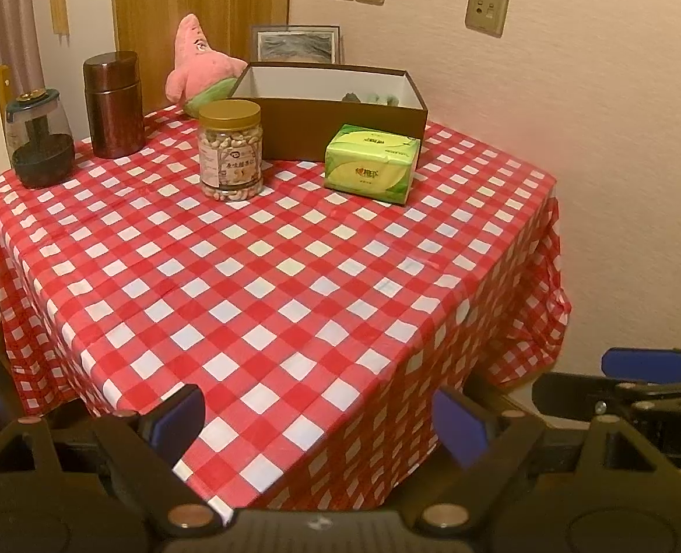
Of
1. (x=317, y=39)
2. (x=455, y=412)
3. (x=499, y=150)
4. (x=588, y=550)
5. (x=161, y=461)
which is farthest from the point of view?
(x=317, y=39)

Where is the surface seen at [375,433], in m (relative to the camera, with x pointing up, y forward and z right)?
(-0.191, 0.505, 0.044)

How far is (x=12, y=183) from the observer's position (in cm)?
64.3

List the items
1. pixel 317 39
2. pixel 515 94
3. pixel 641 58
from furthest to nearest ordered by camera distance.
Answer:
pixel 317 39, pixel 515 94, pixel 641 58

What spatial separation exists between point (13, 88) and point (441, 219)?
155.8cm

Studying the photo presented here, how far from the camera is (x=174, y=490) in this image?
0.211 feet

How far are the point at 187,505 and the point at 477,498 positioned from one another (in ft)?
0.16

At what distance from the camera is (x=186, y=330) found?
450mm

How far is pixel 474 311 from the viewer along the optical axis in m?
0.62

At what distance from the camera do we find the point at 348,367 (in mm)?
434

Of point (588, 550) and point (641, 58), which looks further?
point (641, 58)

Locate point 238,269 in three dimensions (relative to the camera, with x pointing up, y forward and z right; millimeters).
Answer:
(9, 535, -127)

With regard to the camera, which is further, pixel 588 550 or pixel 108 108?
pixel 108 108

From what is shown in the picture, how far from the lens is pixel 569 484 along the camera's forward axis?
0.06 metres

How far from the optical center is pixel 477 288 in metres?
0.56

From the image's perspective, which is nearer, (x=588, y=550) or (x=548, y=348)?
(x=588, y=550)

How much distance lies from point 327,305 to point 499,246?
0.29 m

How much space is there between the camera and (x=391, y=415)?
0.53m

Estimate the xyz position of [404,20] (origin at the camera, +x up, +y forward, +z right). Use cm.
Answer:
(58.7, 86.6, 15.2)

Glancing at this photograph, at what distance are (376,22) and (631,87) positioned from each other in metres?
0.60

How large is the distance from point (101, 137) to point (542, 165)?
0.89 m

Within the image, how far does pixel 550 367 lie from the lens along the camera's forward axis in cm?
105.1
